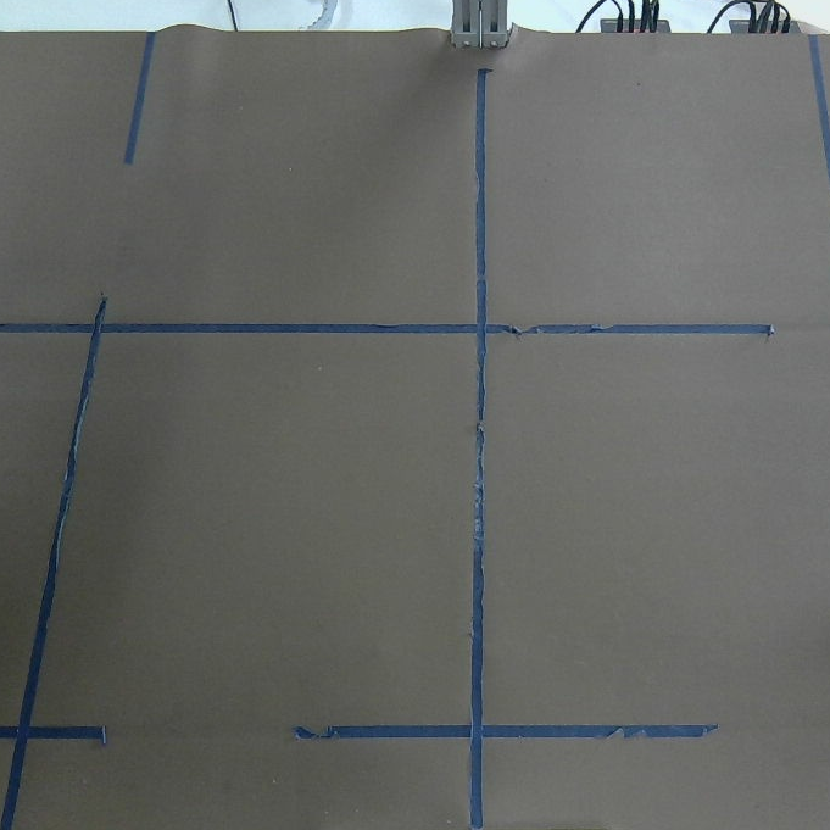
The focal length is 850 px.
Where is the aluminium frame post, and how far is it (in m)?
(478, 20), 0.990 m
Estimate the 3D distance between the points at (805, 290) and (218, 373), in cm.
63.2
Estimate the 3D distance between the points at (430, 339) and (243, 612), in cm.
33.1
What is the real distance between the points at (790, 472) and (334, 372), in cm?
47.6
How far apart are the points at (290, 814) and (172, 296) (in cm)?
53.5
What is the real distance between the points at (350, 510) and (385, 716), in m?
0.196
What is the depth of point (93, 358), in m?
0.885
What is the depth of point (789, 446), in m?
0.856
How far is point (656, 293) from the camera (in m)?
0.913
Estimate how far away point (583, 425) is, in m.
0.863
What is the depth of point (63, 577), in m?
0.799
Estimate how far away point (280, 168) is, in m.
0.971
